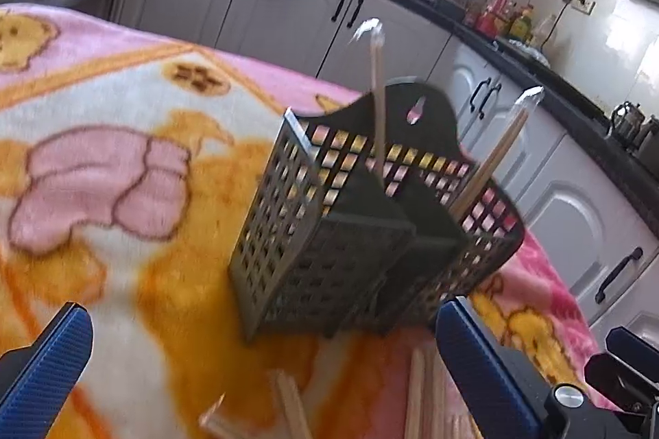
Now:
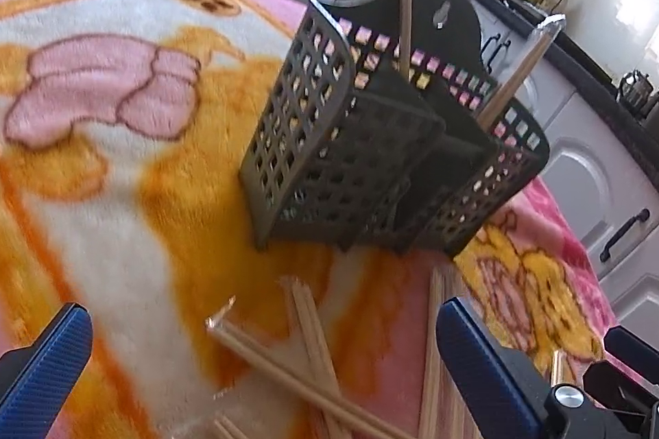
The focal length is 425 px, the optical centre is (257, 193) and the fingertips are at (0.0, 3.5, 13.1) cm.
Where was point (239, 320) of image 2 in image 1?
[229, 414]
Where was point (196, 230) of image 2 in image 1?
[189, 330]
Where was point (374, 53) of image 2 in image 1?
[351, 154]
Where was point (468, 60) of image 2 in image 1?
[446, 146]
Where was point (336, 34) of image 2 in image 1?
[308, 157]
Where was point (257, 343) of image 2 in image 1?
[245, 433]
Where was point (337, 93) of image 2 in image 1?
[310, 217]
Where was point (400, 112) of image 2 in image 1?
[370, 228]
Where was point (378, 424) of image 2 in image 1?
out of view
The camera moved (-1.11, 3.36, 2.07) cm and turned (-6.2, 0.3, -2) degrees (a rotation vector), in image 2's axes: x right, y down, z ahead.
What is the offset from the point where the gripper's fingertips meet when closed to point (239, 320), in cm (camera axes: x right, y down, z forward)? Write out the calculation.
In image 1: (229, 414)
Lens distortion: too large to triangulate
Estimated depth ≈ 20.0 cm
Right of the camera ≈ -0.9 cm
Down from the camera ≈ 6.2 cm
From the fingertips = (right, down, depth) − fingertips = (-0.9, 6.2, 20.0) − (0.0, 3.5, 13.1) = (-0.9, 2.7, 6.9) cm
Between the fingers? no
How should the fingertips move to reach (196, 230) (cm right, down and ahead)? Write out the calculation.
In image 1: (189, 330)
Lens distortion: too large to triangulate
Estimated depth ≈ 23.0 cm
Right of the camera = (x − centre x) × depth / focal length = (196 − 257) × 23.0 / 425 = -3.3 cm
Down from the camera = (y − centre y) × depth / focal length = (230 − 193) × 23.0 / 425 = 2.0 cm
From the fingertips = (right, down, depth) − fingertips = (-3.3, 2.0, 23.0) − (0.0, 3.5, 13.1) = (-3.3, -1.5, 9.9) cm
Between the fingers? no
